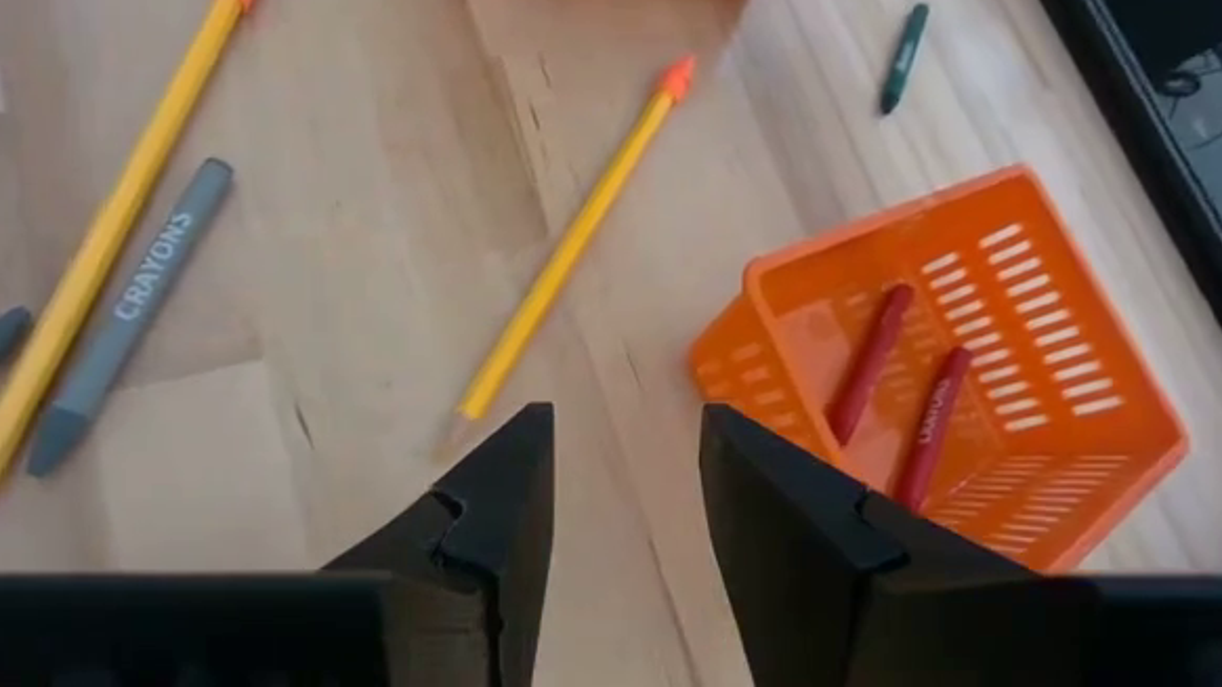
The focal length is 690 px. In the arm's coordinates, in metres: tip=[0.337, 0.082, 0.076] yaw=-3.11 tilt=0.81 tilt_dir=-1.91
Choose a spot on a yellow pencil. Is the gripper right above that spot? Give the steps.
Yellow pencil: at (502, 358)
Where the gripper would land: (491, 496)
Offset right in the picture ≈ 0.000 m
Offset up in the picture ≈ 0.039 m
Picture right, in the arm's axes = (cos(yaw), sin(yaw)) = (cos(-3.11), sin(-3.11)) = (-1.000, -0.032)
Picture up, in the arm's axes = (-sin(yaw), cos(yaw)) = (0.032, -1.000)
Move = offset right × picture right + offset up × picture up = 0.000 × (-1.000, -0.032) + 0.039 × (0.032, -1.000) = (0.001, -0.039) m
Goal = tip + move = (0.337, 0.082) + (0.001, -0.039) = (0.338, 0.043) m
Distance to move = √(0.001² + (-0.039)²) = 0.039 m
Lined up (within 0.02 m)? 0.039 ≥ 0.02, so no
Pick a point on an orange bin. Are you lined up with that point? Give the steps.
Orange bin: at (1063, 442)
Where the gripper would land: (491, 496)
Offset right in the picture ≈ 0.217 m
Offset up in the picture ≈ 0.027 m
Picture right, in the arm's axes = (cos(yaw), sin(yaw)) = (cos(-3.11), sin(-3.11)) = (-1.000, -0.032)
Picture up, in the arm's axes = (-sin(yaw), cos(yaw)) = (0.032, -1.000)
Move = offset right × picture right + offset up × picture up = 0.217 × (-1.000, -0.032) + 0.027 × (0.032, -1.000) = (-0.216, -0.034) m
Goal = tip + move = (0.337, 0.082) + (-0.216, -0.034) = (0.121, 0.048) m
Distance to move = √((-0.216)² + (-0.034)²) = 0.219 m
Lined up (within 0.02 m)? 0.219 ≥ 0.02, so no
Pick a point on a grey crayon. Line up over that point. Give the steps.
Grey crayon: at (78, 402)
Where the gripper would land: (491, 496)
Offset right in the picture ≈ -0.100 m
Offset up in the picture ≈ 0.015 m
Picture right, in the arm's axes = (cos(yaw), sin(yaw)) = (cos(-3.11), sin(-3.11)) = (-1.000, -0.032)
Picture up, in the arm's axes = (-sin(yaw), cos(yaw)) = (0.032, -1.000)
Move = offset right × picture right + offset up × picture up = -0.100 × (-1.000, -0.032) + 0.015 × (0.032, -1.000) = (0.100, -0.012) m
Goal = tip + move = (0.337, 0.082) + (0.100, -0.012) = (0.437, 0.070) m
Distance to move = √(0.100² + (-0.012)²) = 0.101 m
Already lined up (within 0.02 m)? 0.101 ≥ 0.02, so no
